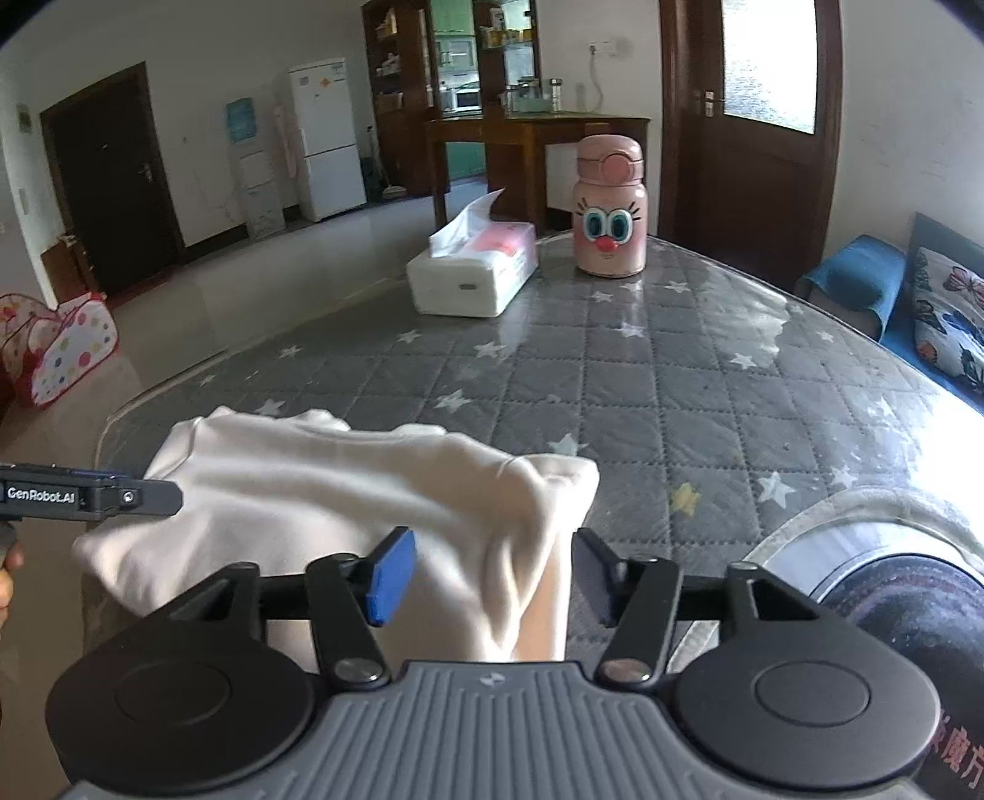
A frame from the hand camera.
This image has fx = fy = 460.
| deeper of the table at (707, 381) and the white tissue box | The white tissue box. |
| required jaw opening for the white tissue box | 9.1 centimetres. |
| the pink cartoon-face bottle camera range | 41.3 centimetres. |
